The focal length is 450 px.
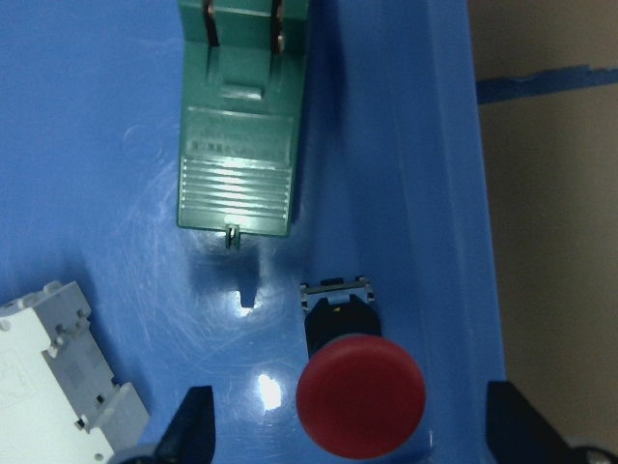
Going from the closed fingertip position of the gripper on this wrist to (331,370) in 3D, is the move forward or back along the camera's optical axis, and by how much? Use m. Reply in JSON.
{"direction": "back", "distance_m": 0.034}

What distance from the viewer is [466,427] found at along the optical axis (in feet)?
0.646

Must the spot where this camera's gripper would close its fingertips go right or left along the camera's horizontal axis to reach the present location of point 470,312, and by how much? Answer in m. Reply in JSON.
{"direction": "right", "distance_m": 0.052}

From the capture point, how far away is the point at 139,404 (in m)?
0.204

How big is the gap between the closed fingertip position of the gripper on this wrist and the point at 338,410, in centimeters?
3.4

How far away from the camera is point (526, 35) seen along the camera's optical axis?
190 mm

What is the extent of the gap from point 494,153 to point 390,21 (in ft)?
0.236

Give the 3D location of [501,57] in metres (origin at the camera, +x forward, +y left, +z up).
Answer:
(0.191, -0.081, 0.075)

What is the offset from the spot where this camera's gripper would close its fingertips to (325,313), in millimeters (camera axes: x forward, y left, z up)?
(6, 7, 28)

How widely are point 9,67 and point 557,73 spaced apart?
230 mm

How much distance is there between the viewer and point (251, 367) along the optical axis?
0.207 m

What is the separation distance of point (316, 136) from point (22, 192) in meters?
0.126

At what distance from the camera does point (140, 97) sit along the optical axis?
184 millimetres

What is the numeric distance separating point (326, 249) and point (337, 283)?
0.052ft

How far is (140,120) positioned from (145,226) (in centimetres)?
4.5

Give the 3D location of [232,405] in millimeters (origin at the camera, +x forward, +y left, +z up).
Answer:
(210, 37, -80)

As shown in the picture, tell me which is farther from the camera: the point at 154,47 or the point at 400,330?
the point at 400,330

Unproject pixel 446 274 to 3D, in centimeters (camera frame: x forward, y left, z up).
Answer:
(18.7, -5.6, -1.7)

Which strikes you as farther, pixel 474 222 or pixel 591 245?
pixel 591 245

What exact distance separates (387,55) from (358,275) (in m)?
0.094

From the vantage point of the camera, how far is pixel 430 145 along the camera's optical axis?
0.177 m

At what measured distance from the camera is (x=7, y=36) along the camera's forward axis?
17.8 cm

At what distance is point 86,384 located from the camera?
0.599 feet

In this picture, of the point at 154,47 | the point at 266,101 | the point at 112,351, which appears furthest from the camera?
the point at 112,351

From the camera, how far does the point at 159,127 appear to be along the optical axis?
0.611 feet

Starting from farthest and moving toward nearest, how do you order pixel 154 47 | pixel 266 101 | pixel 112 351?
pixel 112 351
pixel 154 47
pixel 266 101

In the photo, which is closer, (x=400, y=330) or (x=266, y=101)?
(x=266, y=101)
